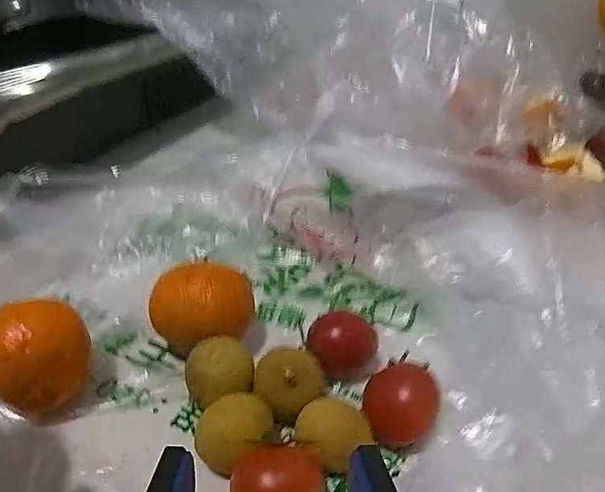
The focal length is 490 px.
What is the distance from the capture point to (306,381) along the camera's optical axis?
0.512ft

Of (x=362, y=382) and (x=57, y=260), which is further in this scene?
(x=57, y=260)

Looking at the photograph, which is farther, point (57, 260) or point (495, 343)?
point (57, 260)

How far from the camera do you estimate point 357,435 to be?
0.459 ft

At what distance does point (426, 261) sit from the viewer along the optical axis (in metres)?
0.206

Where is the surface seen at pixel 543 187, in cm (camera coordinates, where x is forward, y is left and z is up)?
(16.5, -8.8, 2.4)

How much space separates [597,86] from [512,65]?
0.193 metres

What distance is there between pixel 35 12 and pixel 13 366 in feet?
1.306

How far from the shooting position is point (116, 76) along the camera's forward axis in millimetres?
316

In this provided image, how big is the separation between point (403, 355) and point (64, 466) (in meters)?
0.138

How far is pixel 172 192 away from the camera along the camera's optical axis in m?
0.250

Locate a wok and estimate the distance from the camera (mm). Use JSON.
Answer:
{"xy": [25, 6], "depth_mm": 382}

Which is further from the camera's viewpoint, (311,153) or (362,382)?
(311,153)

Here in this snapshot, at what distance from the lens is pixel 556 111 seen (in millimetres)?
366

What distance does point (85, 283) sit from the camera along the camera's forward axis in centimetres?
22.6

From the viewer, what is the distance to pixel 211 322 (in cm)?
17.2

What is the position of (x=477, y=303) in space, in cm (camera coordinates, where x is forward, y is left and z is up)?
(19.7, -7.4, -2.2)

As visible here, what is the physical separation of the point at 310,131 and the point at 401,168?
0.162 feet
